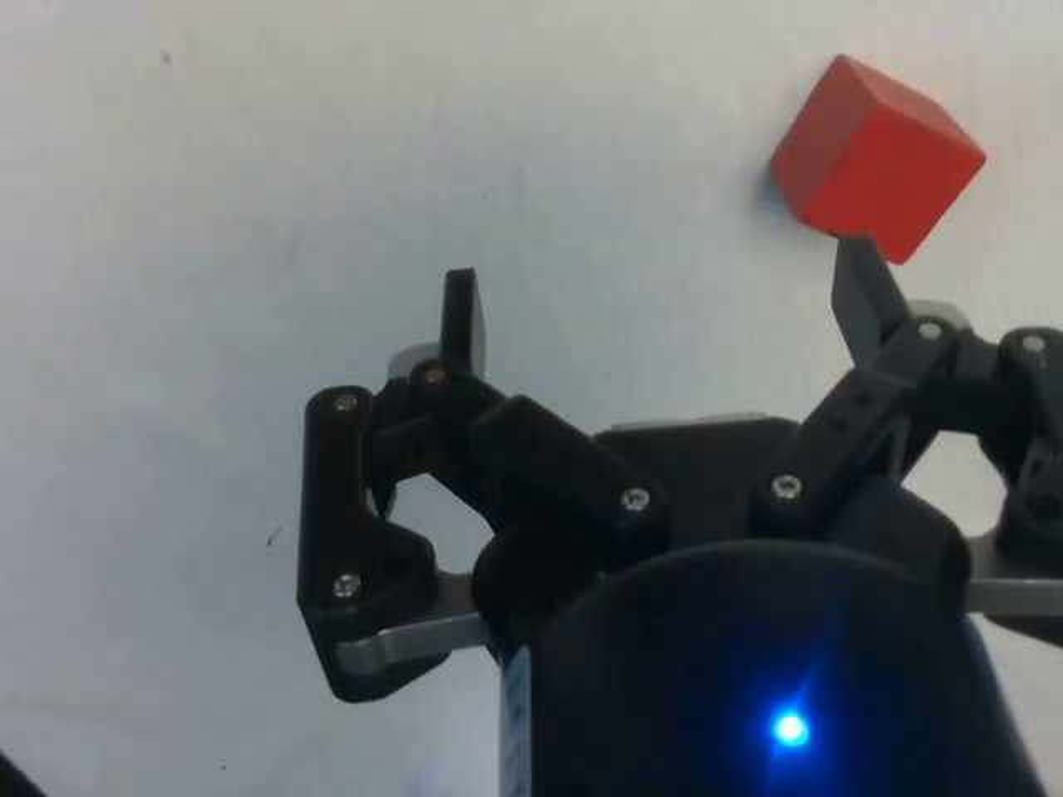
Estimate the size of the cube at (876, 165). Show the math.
True size ≈ 6.5 cm
Edges: (798, 117), (946, 209)
Size in the image = √((946 − 798)² + (209 − 117)²) = 174 px
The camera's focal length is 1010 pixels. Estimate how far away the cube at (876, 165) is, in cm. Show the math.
Depth = focal length × true size / size in the image = 1010 × 6.5 / 174 = 37.7 cm
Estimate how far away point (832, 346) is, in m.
0.459
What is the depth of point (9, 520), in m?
0.507
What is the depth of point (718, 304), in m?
0.443
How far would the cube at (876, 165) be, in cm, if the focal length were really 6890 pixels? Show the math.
Depth = focal length × true size / size in the image = 6890 × 6.5 / 174 = 257.4 cm
